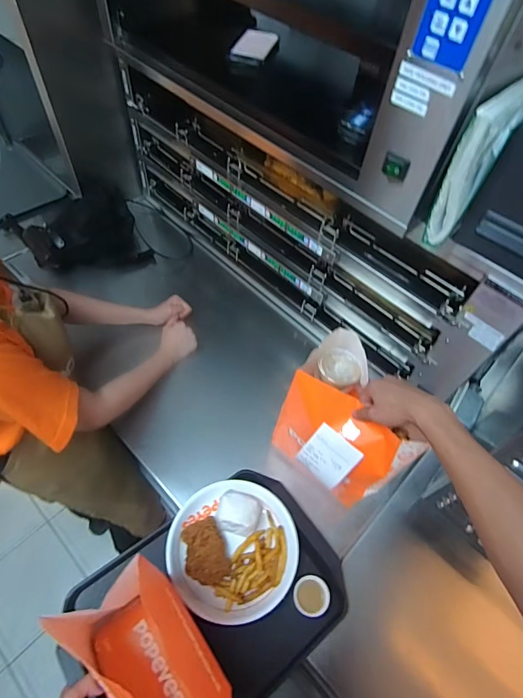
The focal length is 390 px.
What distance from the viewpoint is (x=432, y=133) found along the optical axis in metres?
0.49

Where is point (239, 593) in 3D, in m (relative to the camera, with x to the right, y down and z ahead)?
(-0.036, 0.396, 0.639)

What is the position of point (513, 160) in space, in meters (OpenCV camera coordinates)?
(0.305, -0.229, 0.477)

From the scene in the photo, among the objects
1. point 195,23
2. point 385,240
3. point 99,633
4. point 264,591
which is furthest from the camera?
point 195,23

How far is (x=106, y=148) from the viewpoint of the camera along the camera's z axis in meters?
1.08

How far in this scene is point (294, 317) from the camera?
3.325 feet

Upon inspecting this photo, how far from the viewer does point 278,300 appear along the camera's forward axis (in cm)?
102.7

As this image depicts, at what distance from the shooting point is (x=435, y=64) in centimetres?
44.5

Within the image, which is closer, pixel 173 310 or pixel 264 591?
pixel 264 591

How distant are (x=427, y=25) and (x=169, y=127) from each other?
763mm

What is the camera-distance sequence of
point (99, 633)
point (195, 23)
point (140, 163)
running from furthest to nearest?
point (140, 163) → point (195, 23) → point (99, 633)

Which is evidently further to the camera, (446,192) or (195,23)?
(195,23)

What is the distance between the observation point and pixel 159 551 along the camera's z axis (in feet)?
2.18

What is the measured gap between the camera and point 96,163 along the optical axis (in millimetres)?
1076

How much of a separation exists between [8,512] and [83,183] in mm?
1158

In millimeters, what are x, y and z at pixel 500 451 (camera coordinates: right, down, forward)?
(342, 146, 562)

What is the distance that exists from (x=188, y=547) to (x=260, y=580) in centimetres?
13.4

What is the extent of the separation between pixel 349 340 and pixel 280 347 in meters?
0.43

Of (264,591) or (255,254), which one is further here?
(255,254)

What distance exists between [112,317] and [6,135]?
3.076ft

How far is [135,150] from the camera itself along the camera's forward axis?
1122mm

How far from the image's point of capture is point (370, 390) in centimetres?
58.5

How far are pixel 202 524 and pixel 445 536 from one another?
1.515 feet
